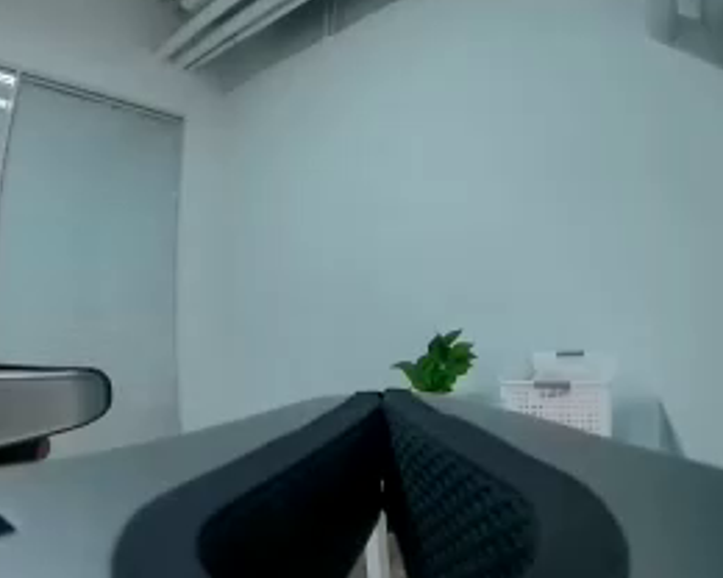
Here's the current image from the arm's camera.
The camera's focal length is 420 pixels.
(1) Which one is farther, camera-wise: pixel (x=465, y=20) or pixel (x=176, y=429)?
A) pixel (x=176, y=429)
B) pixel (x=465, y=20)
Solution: A) pixel (x=176, y=429)
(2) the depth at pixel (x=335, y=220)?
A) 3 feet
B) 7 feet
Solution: B) 7 feet
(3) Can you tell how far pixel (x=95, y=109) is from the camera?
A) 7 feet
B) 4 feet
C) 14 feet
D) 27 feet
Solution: A) 7 feet
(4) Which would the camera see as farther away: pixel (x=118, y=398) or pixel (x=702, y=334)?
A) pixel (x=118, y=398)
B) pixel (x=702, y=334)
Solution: A) pixel (x=118, y=398)
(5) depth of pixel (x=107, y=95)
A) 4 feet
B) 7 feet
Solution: B) 7 feet
